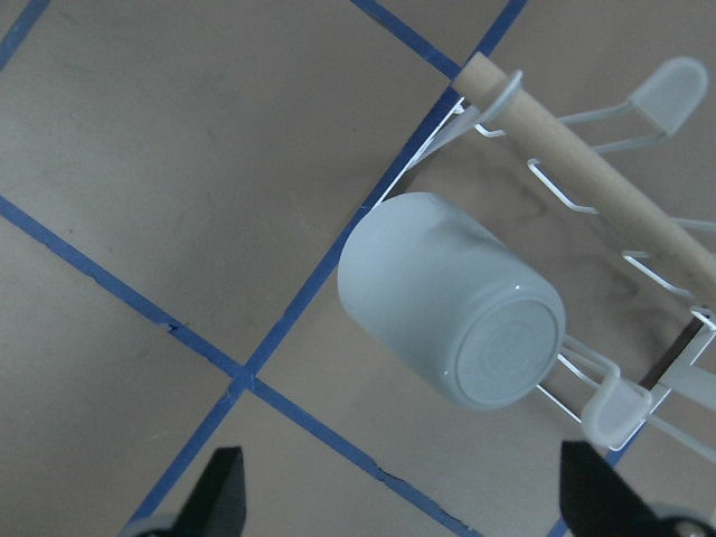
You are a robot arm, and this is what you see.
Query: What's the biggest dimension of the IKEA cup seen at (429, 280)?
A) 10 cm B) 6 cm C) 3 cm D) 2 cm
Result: A) 10 cm
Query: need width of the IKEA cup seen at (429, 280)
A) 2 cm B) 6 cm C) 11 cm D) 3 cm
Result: B) 6 cm
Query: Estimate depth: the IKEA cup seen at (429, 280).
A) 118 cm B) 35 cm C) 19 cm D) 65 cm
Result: C) 19 cm
